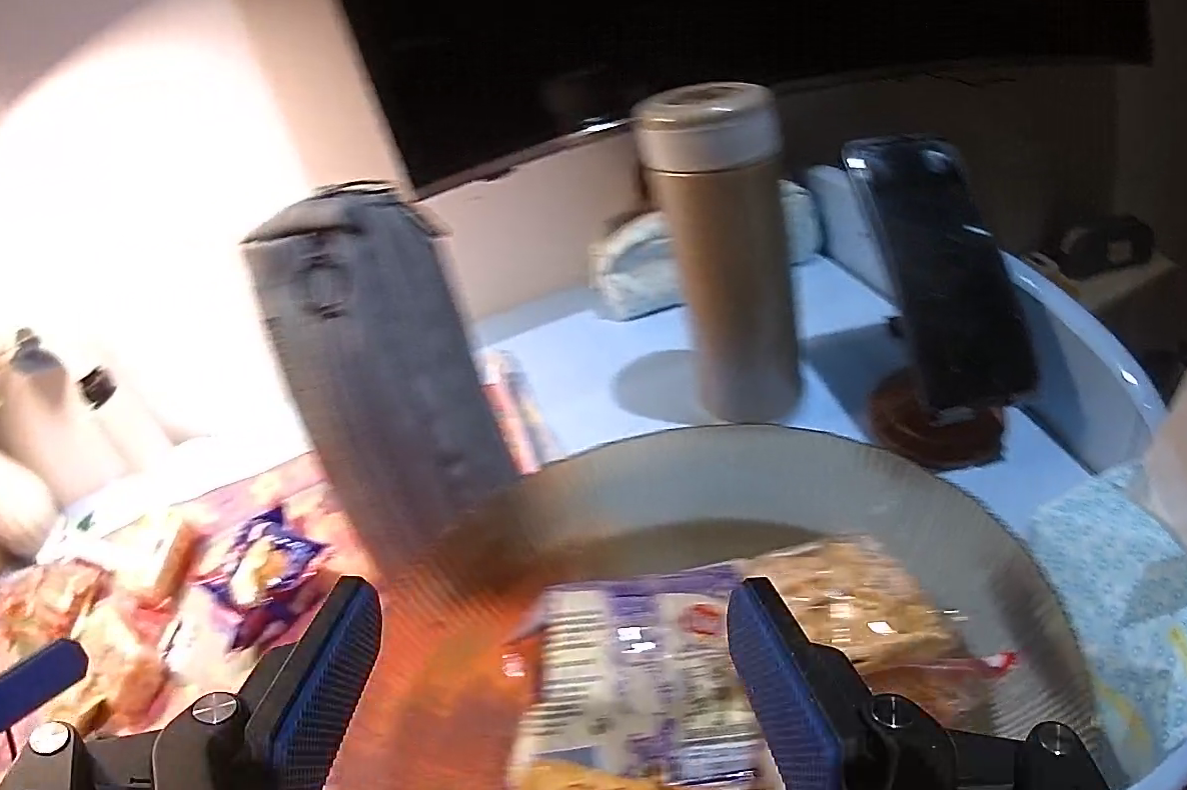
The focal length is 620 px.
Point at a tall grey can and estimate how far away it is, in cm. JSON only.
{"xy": [382, 379], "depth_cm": 24.4}
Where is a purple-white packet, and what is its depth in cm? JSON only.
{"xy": [641, 679], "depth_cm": 20.7}
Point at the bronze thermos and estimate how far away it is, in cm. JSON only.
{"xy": [726, 249], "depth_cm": 29.3}
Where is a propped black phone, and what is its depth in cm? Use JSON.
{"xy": [941, 279], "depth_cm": 26.7}
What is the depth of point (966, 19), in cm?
36.3
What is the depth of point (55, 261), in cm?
43.8
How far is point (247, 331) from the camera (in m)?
0.54
